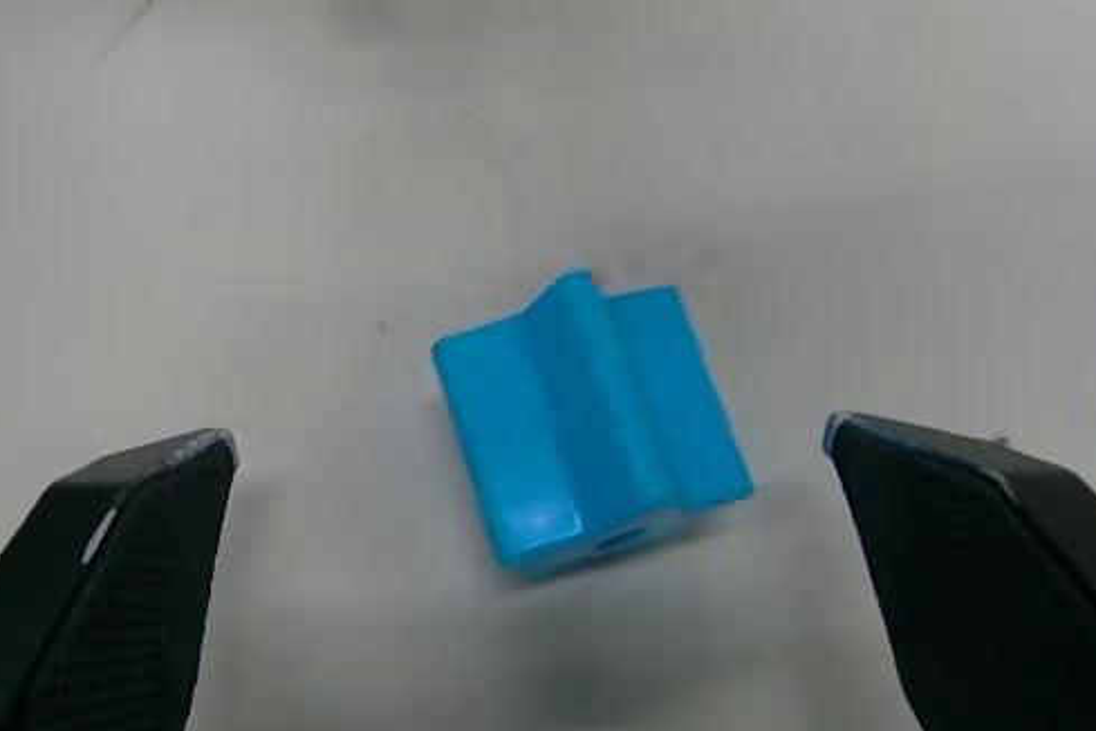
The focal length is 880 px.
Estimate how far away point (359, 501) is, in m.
0.12
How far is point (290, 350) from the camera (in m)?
0.12
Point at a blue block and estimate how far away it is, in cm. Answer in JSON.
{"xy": [590, 420], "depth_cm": 10.1}
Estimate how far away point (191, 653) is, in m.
0.09
